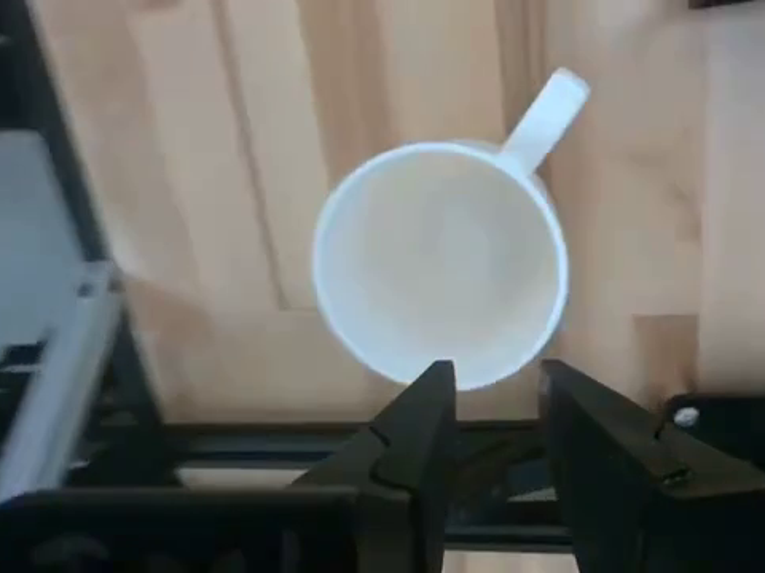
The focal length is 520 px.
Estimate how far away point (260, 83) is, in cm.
25.2
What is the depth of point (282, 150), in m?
0.261
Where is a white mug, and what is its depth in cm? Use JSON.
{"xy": [482, 271], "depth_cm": 24.5}
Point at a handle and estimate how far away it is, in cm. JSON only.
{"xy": [557, 105], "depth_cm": 23.0}
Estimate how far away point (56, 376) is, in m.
0.268
